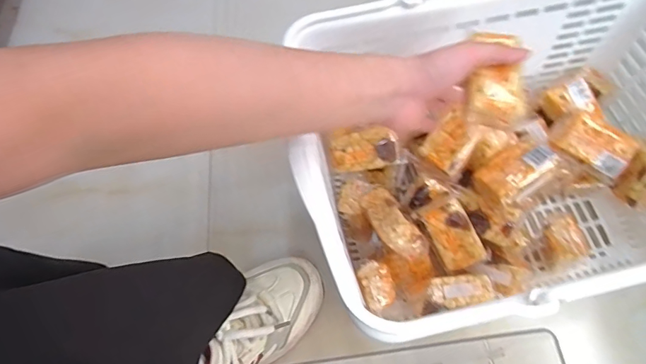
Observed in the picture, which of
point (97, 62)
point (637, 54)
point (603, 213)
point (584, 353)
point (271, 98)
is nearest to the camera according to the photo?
point (97, 62)

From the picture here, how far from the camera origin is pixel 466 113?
0.365 meters

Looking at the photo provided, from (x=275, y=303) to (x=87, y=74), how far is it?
319 mm

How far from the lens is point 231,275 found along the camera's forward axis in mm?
411

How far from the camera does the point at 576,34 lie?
50.9cm

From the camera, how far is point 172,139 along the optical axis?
254 millimetres

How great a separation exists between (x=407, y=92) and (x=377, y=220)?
163 millimetres

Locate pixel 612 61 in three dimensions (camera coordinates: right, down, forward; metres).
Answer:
(0.354, -0.147, 0.536)

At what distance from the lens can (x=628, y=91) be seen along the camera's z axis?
0.529m

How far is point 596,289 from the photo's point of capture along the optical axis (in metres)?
0.313

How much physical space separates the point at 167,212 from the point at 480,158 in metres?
0.410

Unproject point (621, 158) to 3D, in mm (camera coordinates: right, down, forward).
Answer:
(325, -25, 476)

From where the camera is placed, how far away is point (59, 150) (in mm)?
212

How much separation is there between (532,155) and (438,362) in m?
0.250

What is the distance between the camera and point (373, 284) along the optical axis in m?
0.455

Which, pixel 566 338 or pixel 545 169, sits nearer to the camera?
pixel 545 169

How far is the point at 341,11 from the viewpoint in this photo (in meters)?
0.426

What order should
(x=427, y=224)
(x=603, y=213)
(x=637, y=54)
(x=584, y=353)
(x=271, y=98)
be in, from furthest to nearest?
(x=584, y=353)
(x=603, y=213)
(x=637, y=54)
(x=427, y=224)
(x=271, y=98)

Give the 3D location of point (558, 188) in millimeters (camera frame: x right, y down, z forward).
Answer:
(292, 7, 544)

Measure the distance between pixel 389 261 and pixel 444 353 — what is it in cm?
12.4

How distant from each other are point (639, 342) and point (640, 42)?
49.3cm

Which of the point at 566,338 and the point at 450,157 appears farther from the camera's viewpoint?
the point at 566,338

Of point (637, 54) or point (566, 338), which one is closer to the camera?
point (637, 54)
